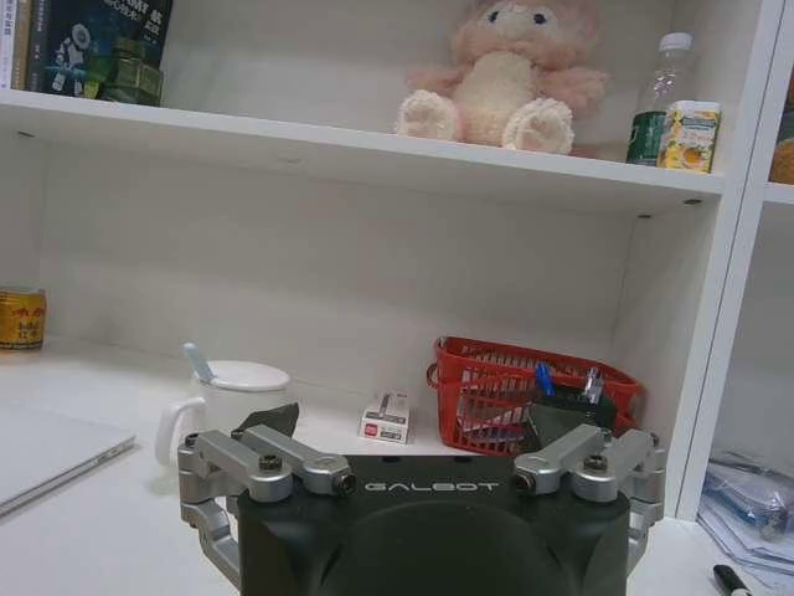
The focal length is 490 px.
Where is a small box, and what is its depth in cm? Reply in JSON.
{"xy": [387, 416], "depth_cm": 61.1}
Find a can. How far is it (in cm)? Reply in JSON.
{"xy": [22, 304], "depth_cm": 69.1}
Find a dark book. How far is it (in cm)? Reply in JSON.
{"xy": [87, 27], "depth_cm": 66.0}
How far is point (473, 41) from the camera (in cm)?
63.1
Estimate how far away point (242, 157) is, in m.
0.669
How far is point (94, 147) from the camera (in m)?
0.792
